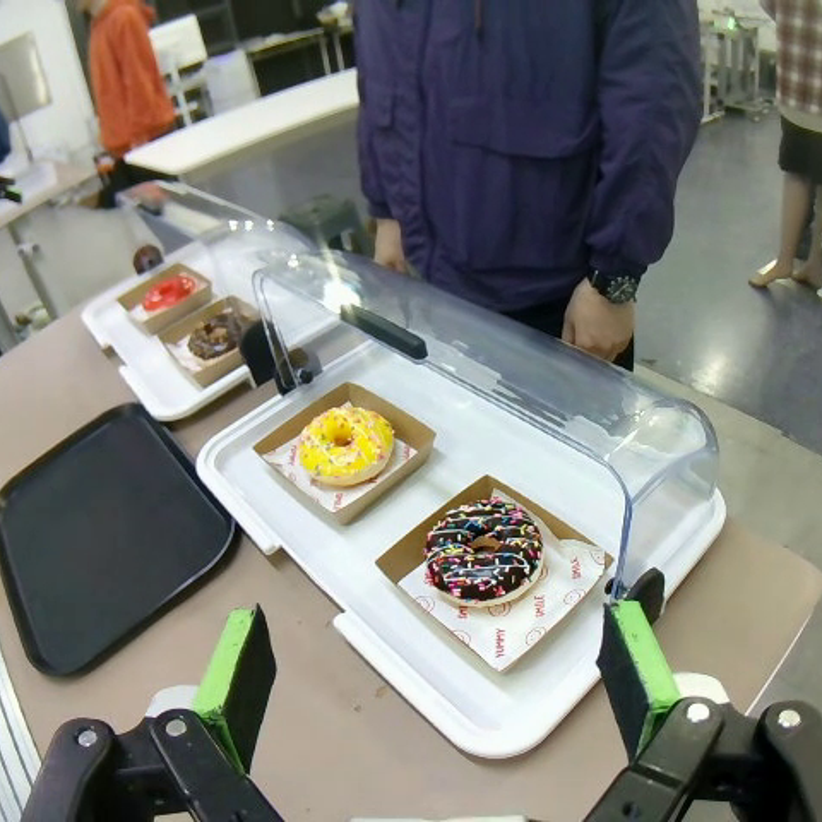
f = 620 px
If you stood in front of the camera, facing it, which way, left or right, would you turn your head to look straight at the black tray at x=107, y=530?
right
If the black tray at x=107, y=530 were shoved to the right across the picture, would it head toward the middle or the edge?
the middle
